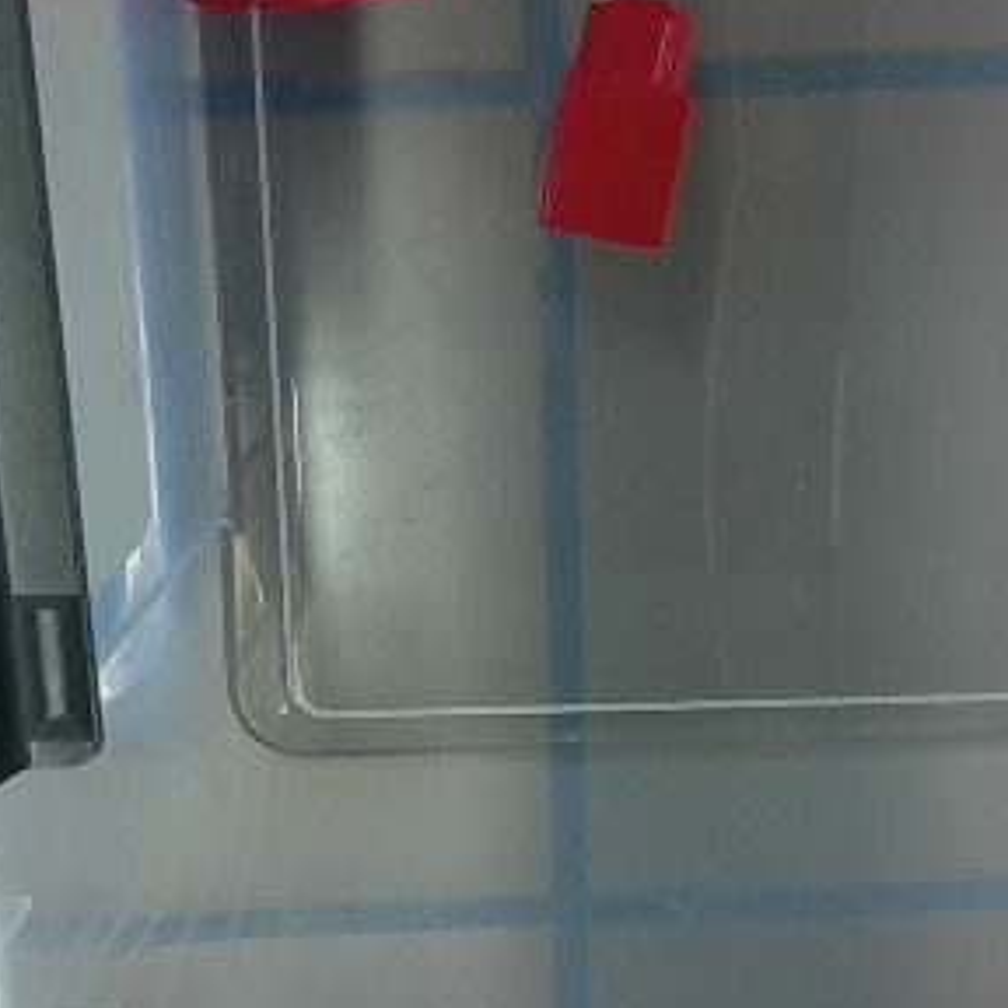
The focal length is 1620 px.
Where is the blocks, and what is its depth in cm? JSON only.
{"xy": [624, 110], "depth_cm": 37.4}
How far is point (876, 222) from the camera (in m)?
0.421
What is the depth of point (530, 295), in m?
0.424
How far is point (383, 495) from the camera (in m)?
0.437
